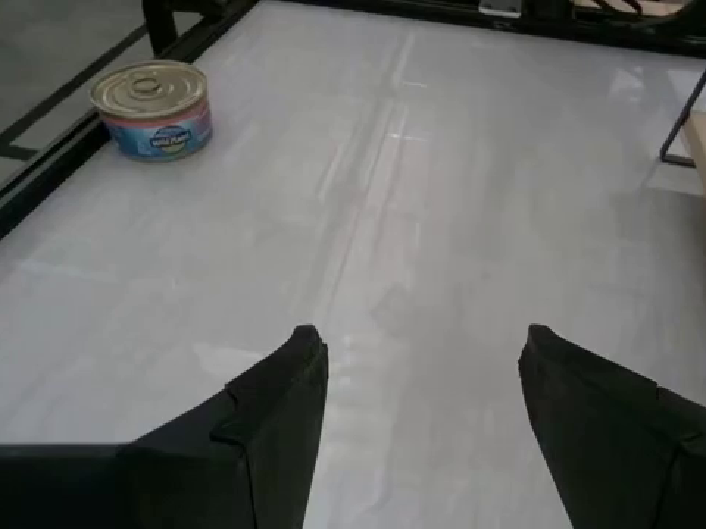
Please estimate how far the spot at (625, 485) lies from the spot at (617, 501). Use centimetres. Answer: 0.4 centimetres
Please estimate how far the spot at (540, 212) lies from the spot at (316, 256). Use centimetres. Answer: 17.5 centimetres
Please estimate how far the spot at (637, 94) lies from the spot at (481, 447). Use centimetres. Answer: 43.8 centimetres
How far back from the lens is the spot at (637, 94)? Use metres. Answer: 0.487 metres
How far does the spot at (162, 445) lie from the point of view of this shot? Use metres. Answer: 0.058 metres
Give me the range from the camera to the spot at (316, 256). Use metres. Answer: 0.326 metres
